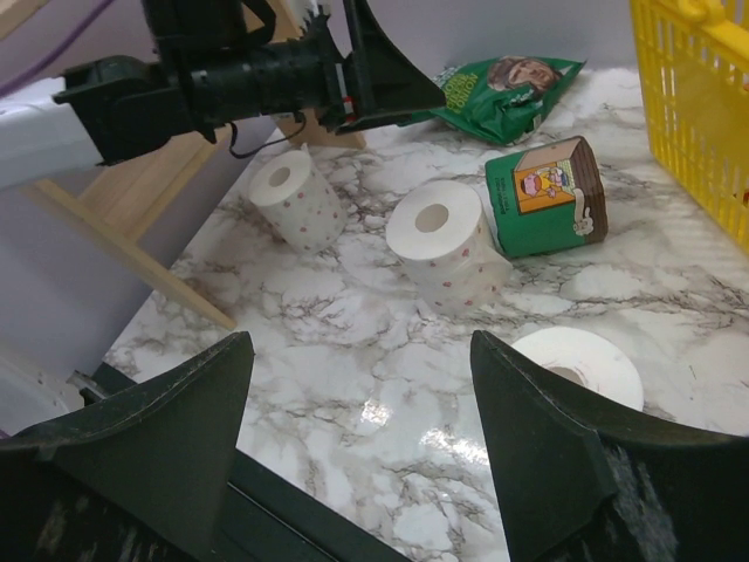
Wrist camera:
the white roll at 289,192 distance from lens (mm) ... 626
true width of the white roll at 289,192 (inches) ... 4
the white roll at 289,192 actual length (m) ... 0.15
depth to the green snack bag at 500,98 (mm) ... 658
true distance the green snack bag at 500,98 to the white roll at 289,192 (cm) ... 33
